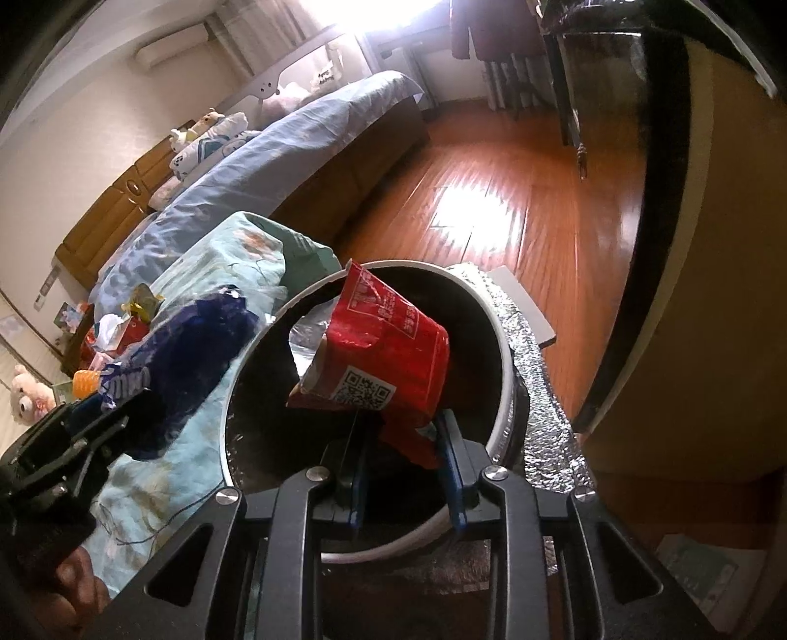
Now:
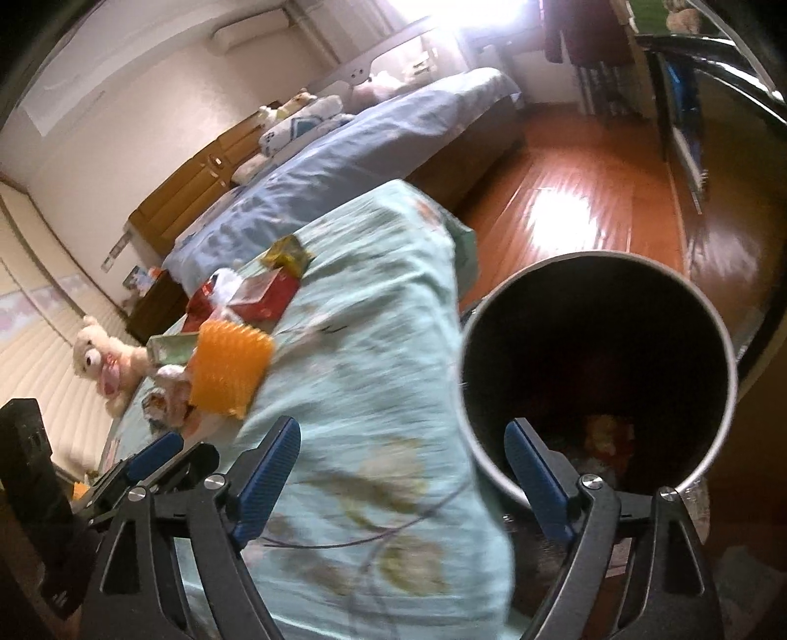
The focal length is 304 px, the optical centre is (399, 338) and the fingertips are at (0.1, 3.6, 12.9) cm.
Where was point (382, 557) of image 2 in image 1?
[154, 550]
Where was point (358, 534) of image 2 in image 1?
[146, 534]
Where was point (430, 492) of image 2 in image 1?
[170, 505]
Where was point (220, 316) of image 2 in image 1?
[98, 361]
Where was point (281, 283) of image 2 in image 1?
[133, 330]
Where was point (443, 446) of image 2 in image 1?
[181, 469]
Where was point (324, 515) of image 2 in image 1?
[135, 520]
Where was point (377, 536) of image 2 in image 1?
[152, 535]
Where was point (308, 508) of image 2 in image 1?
[130, 514]
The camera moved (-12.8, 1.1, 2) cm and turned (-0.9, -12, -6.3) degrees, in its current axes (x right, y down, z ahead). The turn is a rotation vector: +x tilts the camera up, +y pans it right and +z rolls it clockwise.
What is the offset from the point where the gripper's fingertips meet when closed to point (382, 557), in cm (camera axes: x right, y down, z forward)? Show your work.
Match in image 1: (154, 550)
Lens distortion: too large to triangulate
Depth ~ 11.2 cm
Right of the camera ~ -0.7 cm
Down from the camera ~ 10.0 cm
From the fingertips = (right, down, depth) - fingertips = (-0.7, 10.0, 11.2) - (0.1, 3.6, 12.9) = (-0.8, 6.4, -1.7) cm
Between the fingers? no
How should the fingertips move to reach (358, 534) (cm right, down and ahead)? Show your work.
Match in image 1: (146, 534)
Lens distortion: too large to triangulate
Depth ~ 12.4 cm
Right of the camera ~ -2.0 cm
Down from the camera ~ 9.5 cm
From the fingertips = (right, down, depth) - fingertips = (-2.0, 9.5, 12.4) - (0.1, 3.6, 12.9) = (-2.1, 5.9, -0.5) cm
Between the fingers? no
